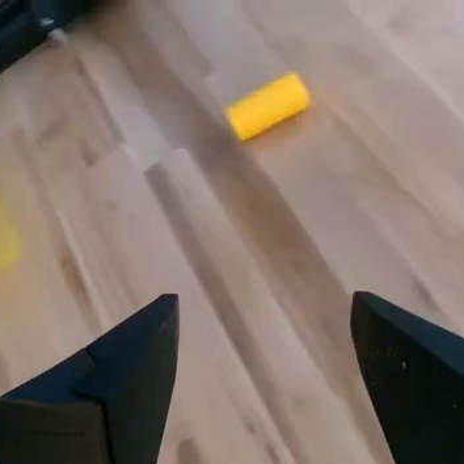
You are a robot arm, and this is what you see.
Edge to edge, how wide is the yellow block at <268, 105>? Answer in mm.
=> 30 millimetres or so.
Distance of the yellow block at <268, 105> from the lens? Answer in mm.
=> Somewhere near 329 millimetres.
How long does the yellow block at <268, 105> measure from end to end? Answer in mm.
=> Approximately 65 millimetres.
